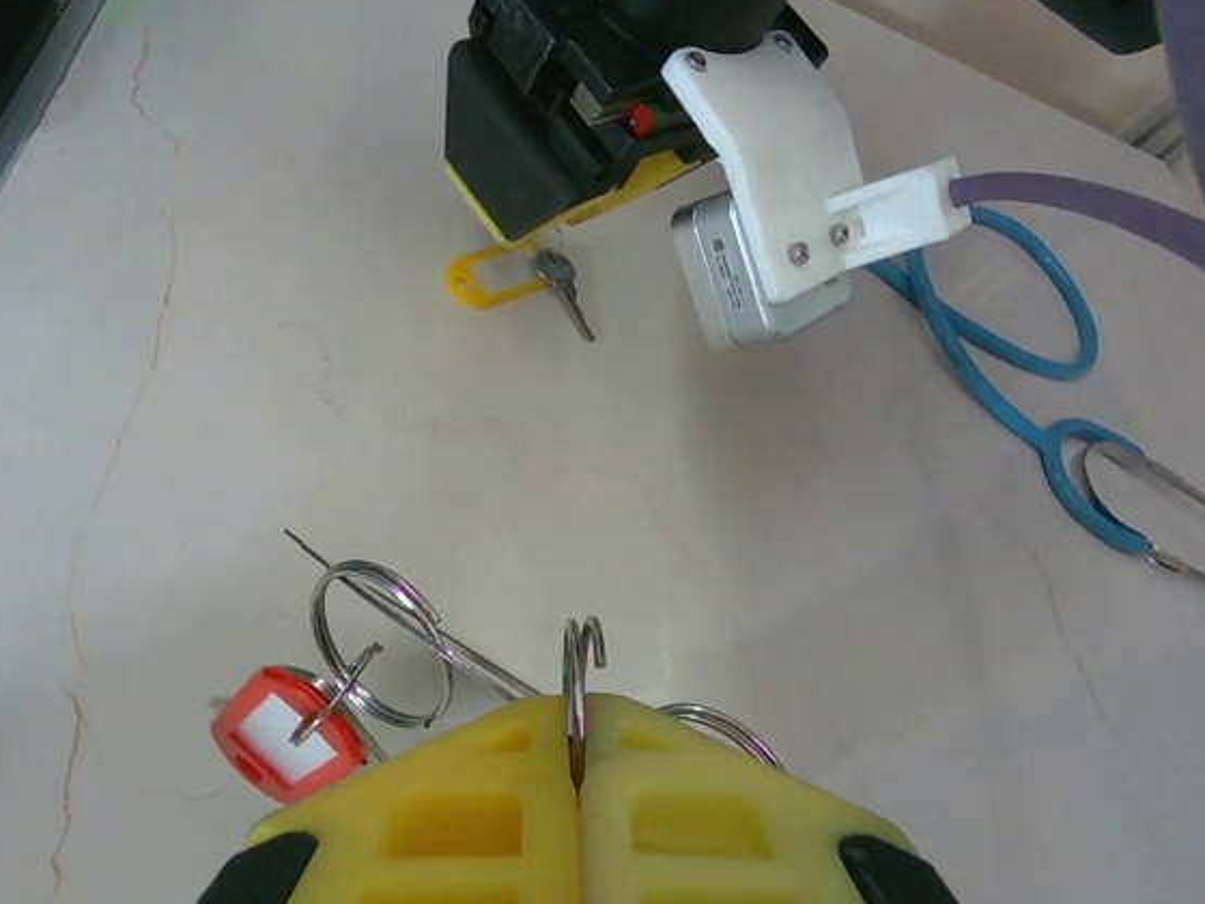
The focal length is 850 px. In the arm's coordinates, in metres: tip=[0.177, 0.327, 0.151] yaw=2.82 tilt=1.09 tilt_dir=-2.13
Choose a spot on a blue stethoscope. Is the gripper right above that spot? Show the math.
Blue stethoscope: pixel (954, 330)
Going straight down, the gripper lands at: (334, 864)
Error right in the image ≈ 0.269 m
Error up in the image ≈ 0.252 m
Image right, in the arm's axes = (cos(yaw), sin(yaw)) = (cos(2.82), sin(2.82)) = (-0.949, 0.316)
Image up, in the arm's axes = (-sin(yaw), cos(yaw)) = (-0.316, -0.949)
Move = error right × image right + error up × image up = 0.269 × (-0.949, 0.316) + 0.252 × (-0.316, -0.949) = (-0.335, -0.154) m
Target = tip + move = (0.177, 0.327) + (-0.335, -0.154) = (-0.158, 0.173) m
Length of the move = √((-0.335)² + (-0.154)²) = 0.369 m
Lined up (within 0.02 m)? 0.369 ≥ 0.02, so no
